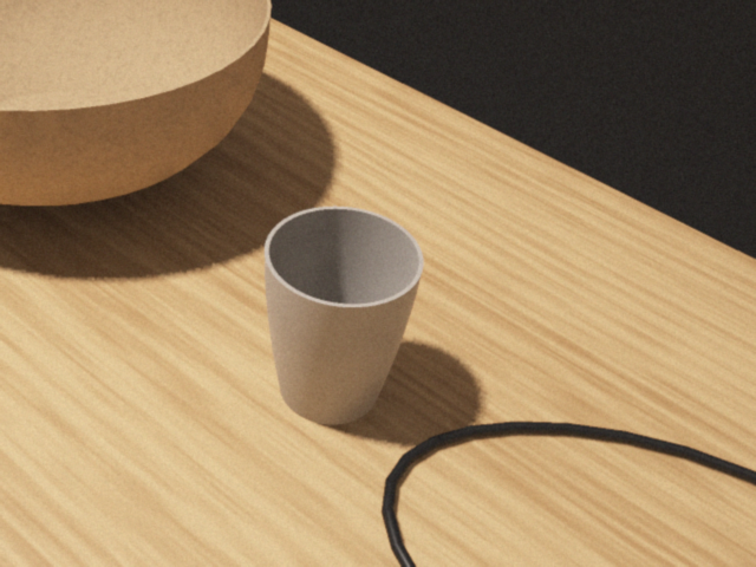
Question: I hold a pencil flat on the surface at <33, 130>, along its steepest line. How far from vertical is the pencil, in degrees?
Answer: 1 degree

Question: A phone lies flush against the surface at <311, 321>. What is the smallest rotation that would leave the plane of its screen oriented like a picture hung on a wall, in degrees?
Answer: 4 degrees

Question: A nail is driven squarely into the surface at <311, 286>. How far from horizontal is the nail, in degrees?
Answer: 7 degrees

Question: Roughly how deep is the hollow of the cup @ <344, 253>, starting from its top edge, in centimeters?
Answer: 8 cm

